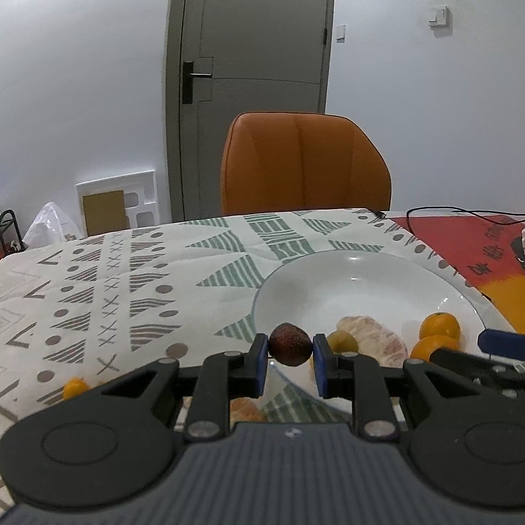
Q1. From the camera's view, to reach the small orange fruit seen at column 441, row 323, which way must the small dark reddish-brown fruit seen at column 289, row 343 travel horizontally?
A1. Right

Q2. Is the width of the small dark reddish-brown fruit seen at column 289, row 343 smaller than 40 mm? True or false?
A2. True

Q3. Against the brown-green fruit seen at column 340, row 341, is the small orange fruit seen at column 441, row 323 positioned right or left in this shot?
A3. Right

Q4. What is the depth of the small dark reddish-brown fruit seen at column 289, row 343 relative to the brown-green fruit seen at column 340, row 341, as seen from the camera: farther or closer?
A4. Closer

